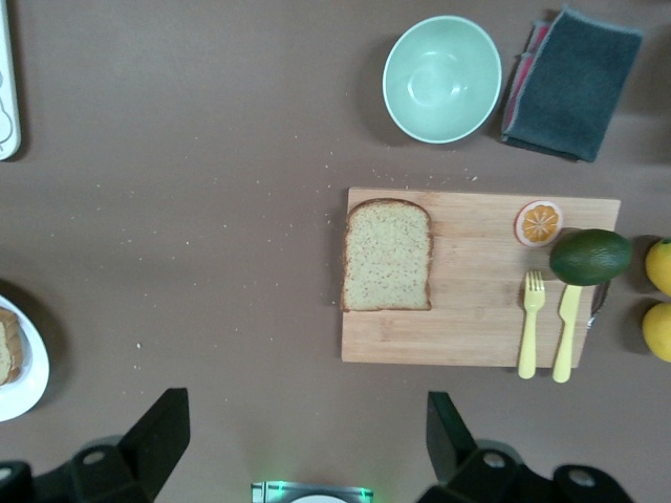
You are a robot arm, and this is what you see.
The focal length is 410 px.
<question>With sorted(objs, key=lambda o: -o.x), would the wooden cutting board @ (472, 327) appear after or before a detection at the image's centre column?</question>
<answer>before</answer>
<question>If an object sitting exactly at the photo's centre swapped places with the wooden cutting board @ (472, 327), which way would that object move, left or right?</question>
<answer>right</answer>
